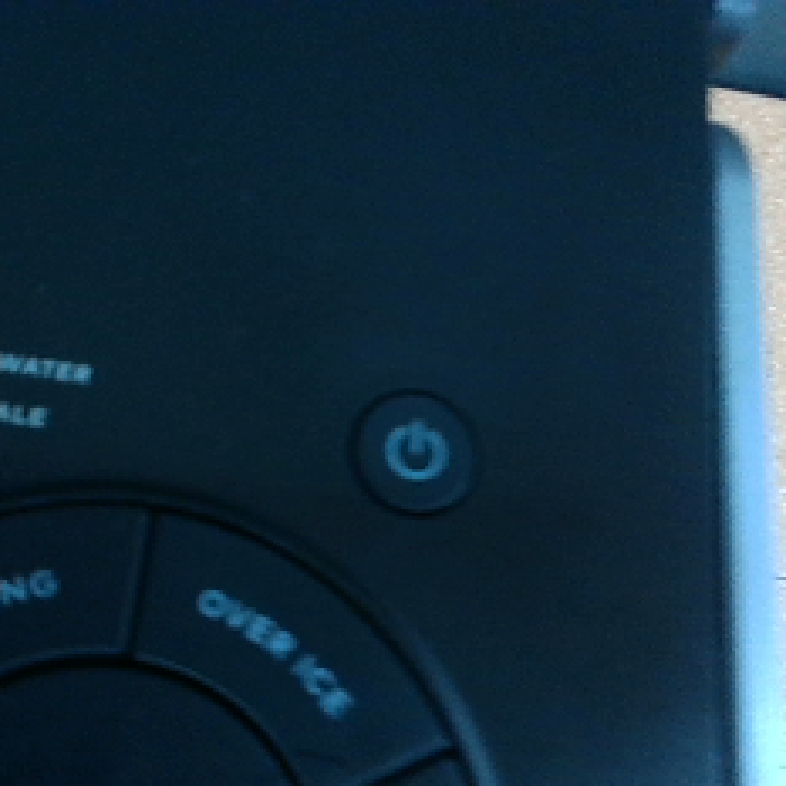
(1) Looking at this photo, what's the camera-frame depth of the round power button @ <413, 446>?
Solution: 99 mm
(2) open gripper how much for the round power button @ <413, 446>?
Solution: 11 mm
